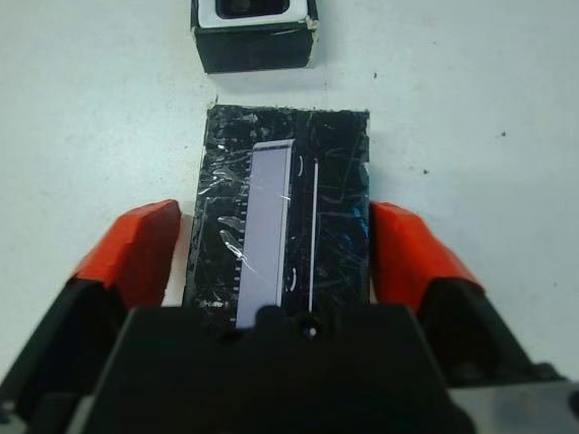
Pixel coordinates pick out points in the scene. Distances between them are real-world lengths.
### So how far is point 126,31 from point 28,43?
50mm.

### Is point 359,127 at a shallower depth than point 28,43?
Yes.

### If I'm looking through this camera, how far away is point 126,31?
146mm.

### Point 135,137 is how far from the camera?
132mm.

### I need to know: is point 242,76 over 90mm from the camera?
Yes.

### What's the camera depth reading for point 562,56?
143mm.

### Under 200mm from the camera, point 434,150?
Yes.

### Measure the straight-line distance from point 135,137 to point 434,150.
126mm.

